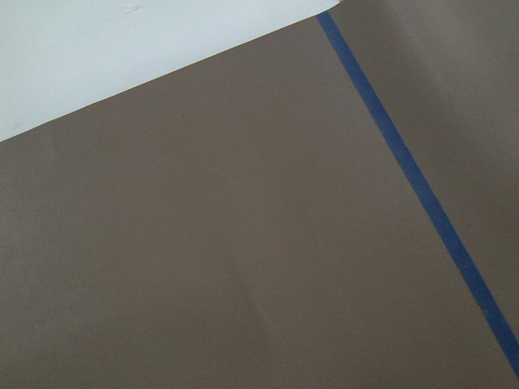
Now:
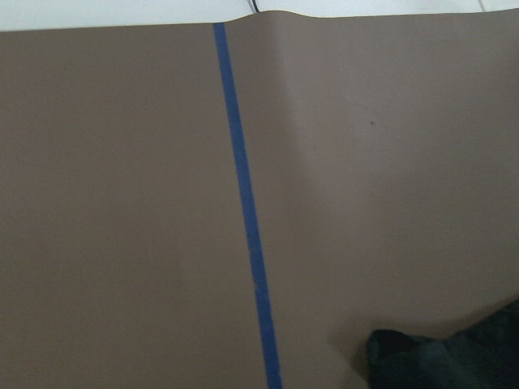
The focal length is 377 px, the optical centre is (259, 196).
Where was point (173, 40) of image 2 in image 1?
[278, 50]
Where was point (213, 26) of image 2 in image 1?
[318, 18]
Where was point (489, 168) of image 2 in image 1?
out of view
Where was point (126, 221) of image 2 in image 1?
[301, 271]
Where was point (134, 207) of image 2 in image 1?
[304, 252]
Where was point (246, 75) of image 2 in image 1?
[375, 60]
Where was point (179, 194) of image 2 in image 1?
[350, 223]
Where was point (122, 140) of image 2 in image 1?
[265, 179]
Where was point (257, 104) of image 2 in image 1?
[400, 88]
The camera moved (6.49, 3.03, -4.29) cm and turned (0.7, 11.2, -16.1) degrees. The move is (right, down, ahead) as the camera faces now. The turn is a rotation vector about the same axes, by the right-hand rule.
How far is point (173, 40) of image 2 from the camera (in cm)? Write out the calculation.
In image 1: (278, 50)
Lens distortion: small
With the camera's turn undone = (278, 50) rotated by (-0.7, -11.2, 16.1) degrees = (244, 56)
Parallax in x = 244 − 173 = 71 px
Pixels from centre = 244 − 259 = -15 px
Depth = (focal length × move right − pixels from centre × move ahead) / parallax = (377 × 6.49 − (-15) × (-4.29)) / 71 = (2446.73 − 64.35) / 71 = 2382.38 / 71 = 33.6 cm
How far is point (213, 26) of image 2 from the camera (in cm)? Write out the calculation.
In image 1: (318, 18)
Lens distortion: small
With the camera's turn undone = (318, 18) rotated by (-0.7, -11.2, 16.1) degrees = (290, 40)
Parallax in x = 290 − 213 = 77 px
Pixels from centre = 290 − 259 = 31 px
Depth = (focal length × move right − pixels from centre × move ahead) / parallax = (377 × 6.49 − 31 × (-4.29)) / 77 = (2446.73 − (-132.99)) / 77 = 2579.72 / 77 = 33.5 cm
